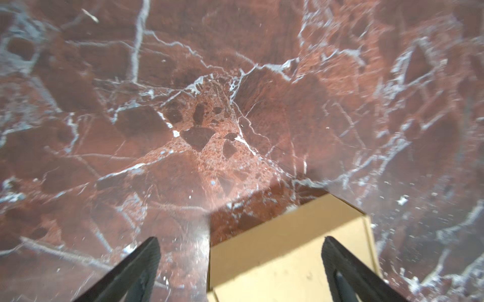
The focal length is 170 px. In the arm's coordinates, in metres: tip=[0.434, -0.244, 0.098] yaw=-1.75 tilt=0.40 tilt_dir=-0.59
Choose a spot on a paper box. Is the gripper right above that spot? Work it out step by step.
Paper box: at (288, 248)
Spot straight below the gripper: (225, 192)
Offset right in the picture ≈ 0.051 m
Offset up in the picture ≈ -0.035 m
Picture right, in the arm's axes = (cos(yaw), sin(yaw)) = (cos(-1.75), sin(-1.75)) = (-0.178, -0.984)
Picture up, in the arm's axes = (-sin(yaw), cos(yaw)) = (0.984, -0.178)
Move = offset right × picture right + offset up × picture up = 0.051 × (-0.178, -0.984) + (-0.035) × (0.984, -0.178) = (-0.044, -0.044) m
Target = tip + move = (0.434, -0.244) + (-0.044, -0.044) = (0.390, -0.288) m
Distance to move = √((-0.044)² + (-0.044)²) = 0.062 m
Lined up (within 0.02 m)? 0.062 ≥ 0.02, so no
